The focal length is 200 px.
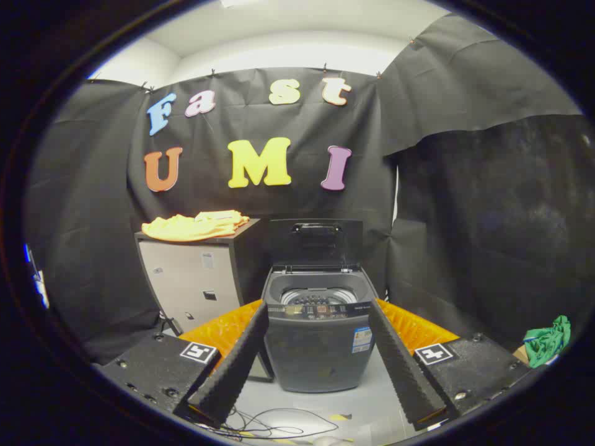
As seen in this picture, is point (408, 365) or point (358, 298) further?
point (358, 298)

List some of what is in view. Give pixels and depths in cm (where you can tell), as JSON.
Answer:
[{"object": "washing machine", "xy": [318, 334], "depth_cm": 48.7}, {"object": "green cloth", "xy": [549, 340]}, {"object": "cabinet", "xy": [194, 281], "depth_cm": 54.2}]

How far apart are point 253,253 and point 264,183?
21.32 inches

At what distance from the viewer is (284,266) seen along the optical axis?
786 mm

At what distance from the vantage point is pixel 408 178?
940 millimetres

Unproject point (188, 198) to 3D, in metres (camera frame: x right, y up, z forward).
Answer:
(-0.664, 0.169, 1.071)

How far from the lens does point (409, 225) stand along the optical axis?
95.3 centimetres

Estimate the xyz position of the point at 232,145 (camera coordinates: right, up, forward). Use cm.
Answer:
(-38.5, 49.8, 101.5)

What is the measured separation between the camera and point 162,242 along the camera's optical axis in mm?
517

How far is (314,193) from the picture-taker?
3.692 ft

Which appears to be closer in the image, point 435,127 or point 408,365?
point 408,365

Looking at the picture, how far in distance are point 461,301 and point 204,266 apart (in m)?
0.99

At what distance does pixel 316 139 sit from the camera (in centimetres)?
104.8

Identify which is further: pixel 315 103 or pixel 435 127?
pixel 315 103

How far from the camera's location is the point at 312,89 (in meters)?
0.96

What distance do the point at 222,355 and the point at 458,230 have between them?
0.86m

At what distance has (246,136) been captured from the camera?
3.333 feet

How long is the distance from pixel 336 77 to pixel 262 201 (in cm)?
104.1
